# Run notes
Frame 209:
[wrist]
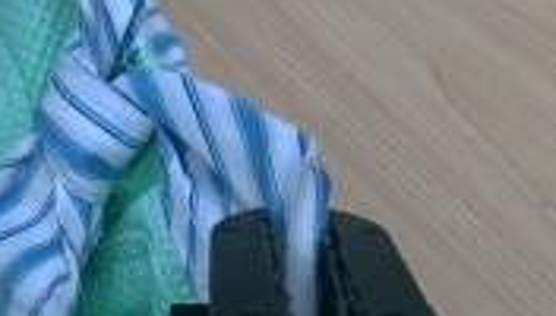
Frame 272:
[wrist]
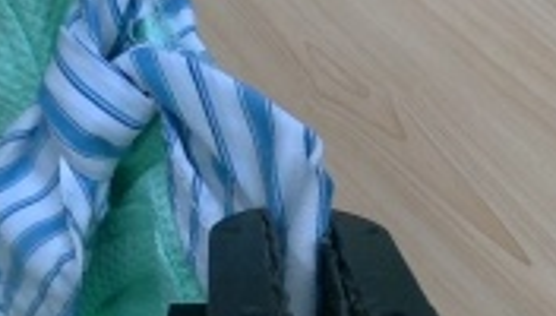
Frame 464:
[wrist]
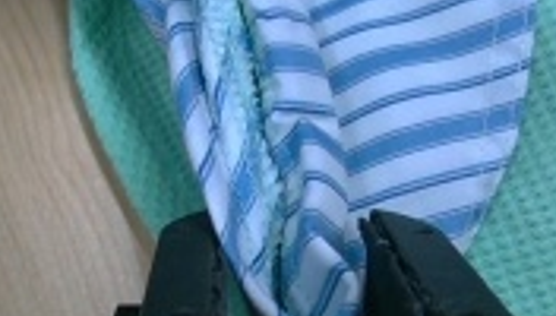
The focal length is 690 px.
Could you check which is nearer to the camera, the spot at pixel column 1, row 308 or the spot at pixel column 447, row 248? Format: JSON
{"answer": "spot at pixel column 447, row 248"}
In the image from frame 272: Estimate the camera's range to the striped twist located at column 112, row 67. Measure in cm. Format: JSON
{"answer_cm": 9.8}
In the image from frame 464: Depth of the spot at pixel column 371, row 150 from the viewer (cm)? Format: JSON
{"answer_cm": 11.0}
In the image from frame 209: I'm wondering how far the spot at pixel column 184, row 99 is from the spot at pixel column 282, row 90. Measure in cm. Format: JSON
{"answer_cm": 13.9}
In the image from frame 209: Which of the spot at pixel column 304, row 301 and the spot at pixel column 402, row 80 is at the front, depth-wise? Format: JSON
{"answer": "spot at pixel column 304, row 301"}
